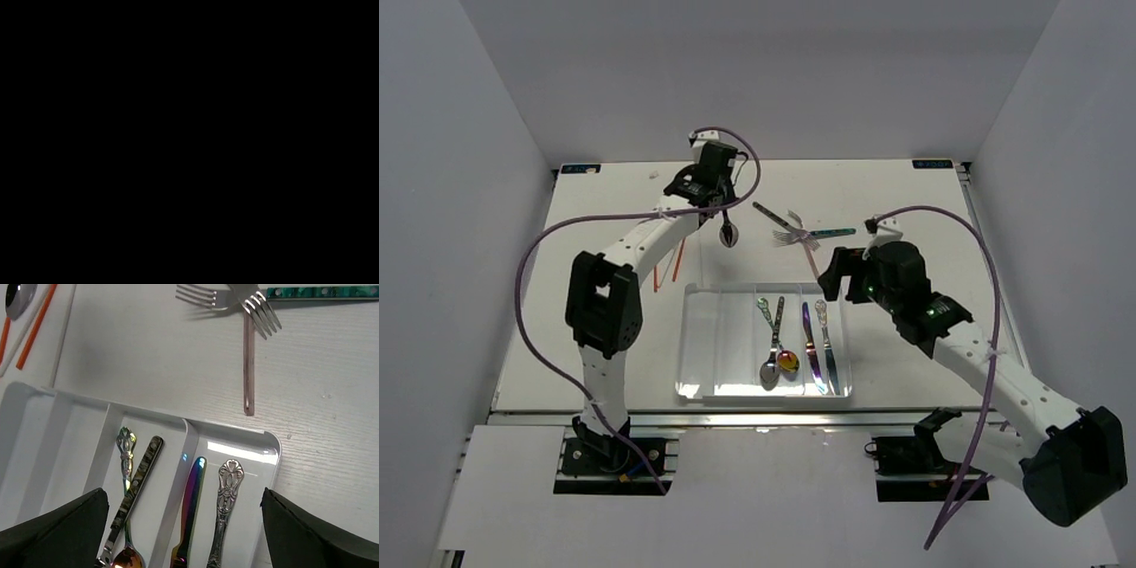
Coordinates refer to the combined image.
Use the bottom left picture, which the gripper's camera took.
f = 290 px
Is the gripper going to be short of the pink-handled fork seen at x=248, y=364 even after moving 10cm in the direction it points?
Yes
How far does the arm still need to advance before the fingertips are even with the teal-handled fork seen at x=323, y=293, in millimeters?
Roughly 243mm.
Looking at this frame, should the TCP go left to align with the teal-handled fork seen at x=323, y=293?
No
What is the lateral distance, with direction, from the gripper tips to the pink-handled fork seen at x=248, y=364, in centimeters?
Something like 6.2cm right.
